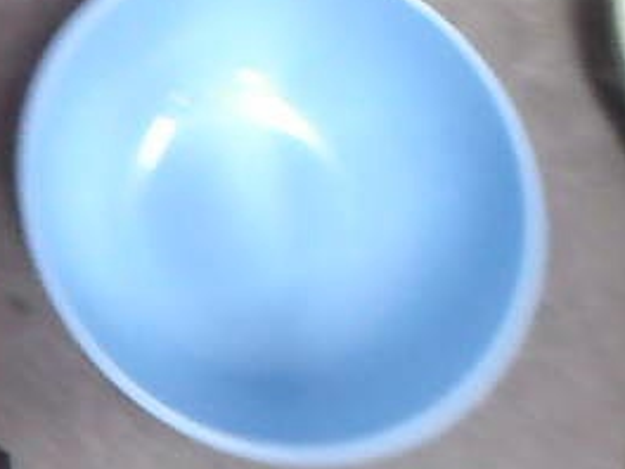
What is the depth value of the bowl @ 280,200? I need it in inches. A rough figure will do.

13

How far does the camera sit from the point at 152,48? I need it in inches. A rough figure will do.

12

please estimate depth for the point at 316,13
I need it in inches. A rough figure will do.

12

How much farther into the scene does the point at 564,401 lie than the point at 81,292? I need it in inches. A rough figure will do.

3

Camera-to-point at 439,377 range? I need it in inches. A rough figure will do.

11

